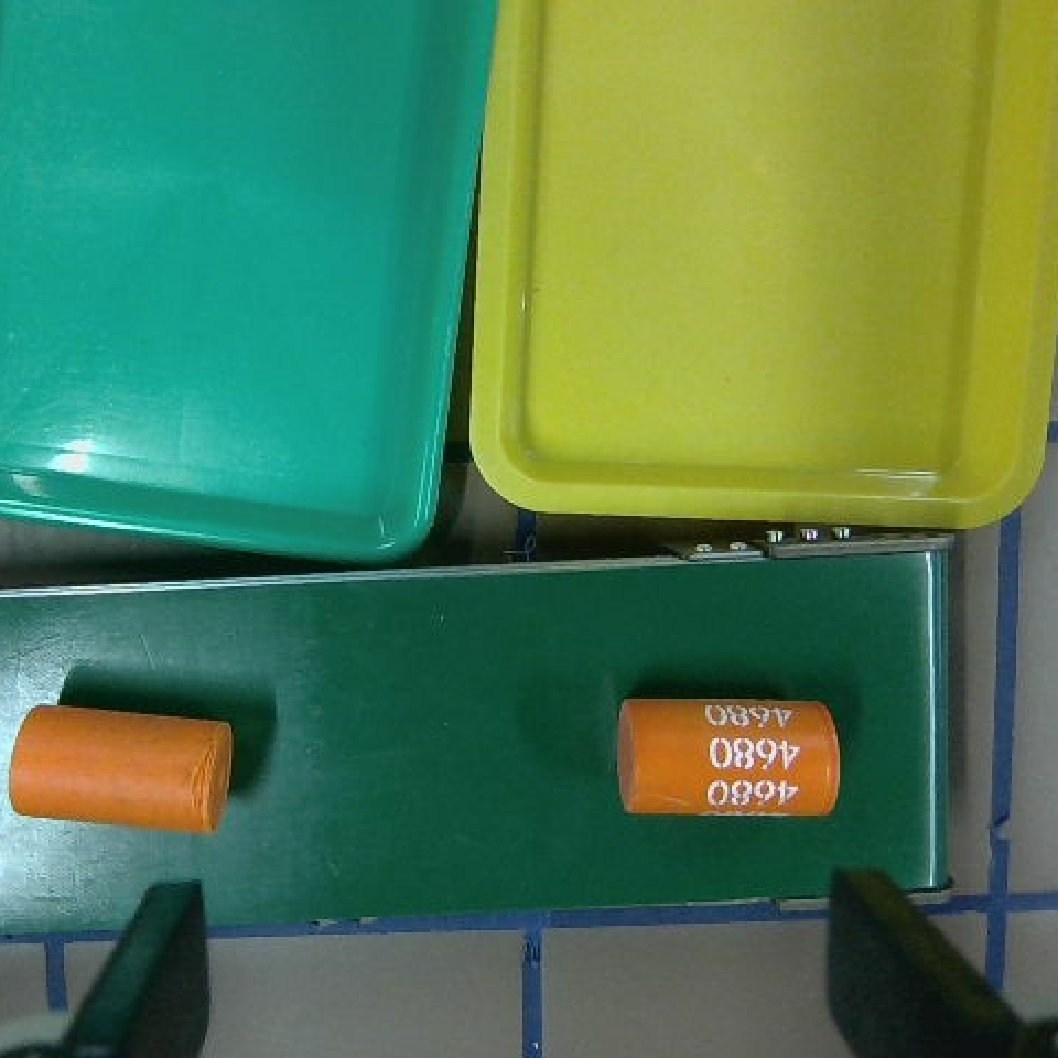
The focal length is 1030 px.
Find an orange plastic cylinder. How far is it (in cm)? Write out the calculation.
Pixel: (691, 754)
Edges: (618, 757), (838, 757)
Apparent size = 838 − 618 = 220 px
Actual size ≈ 8.7 cm
Depth = focal length × actual size / apparent size = 1030 × 8.7 / 220 = 40.7 cm
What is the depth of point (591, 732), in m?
0.438
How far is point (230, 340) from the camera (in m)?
0.487
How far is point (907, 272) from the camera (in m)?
0.483
